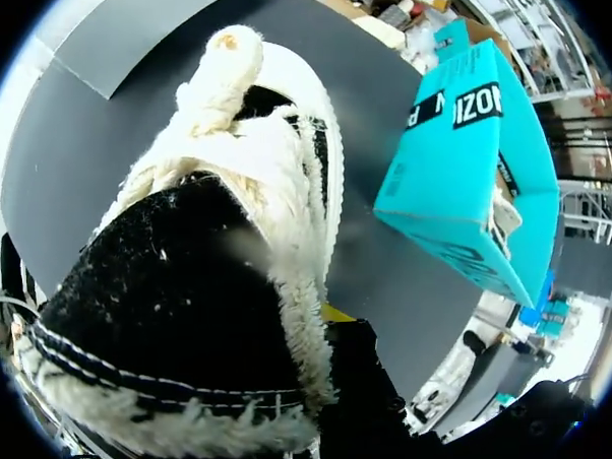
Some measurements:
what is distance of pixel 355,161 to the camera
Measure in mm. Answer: Close to 248 millimeters.
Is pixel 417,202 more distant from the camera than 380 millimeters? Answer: no
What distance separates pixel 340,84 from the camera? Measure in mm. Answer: Roughly 231 millimeters.
